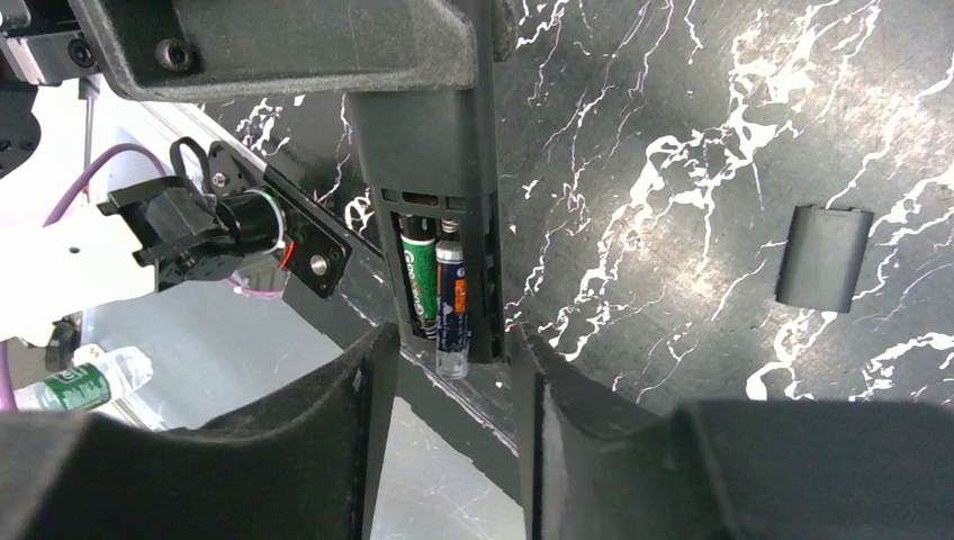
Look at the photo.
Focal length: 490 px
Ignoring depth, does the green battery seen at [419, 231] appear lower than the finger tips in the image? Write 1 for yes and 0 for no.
0
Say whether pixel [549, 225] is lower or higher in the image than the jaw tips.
higher
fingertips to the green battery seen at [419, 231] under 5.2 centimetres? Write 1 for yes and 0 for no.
1
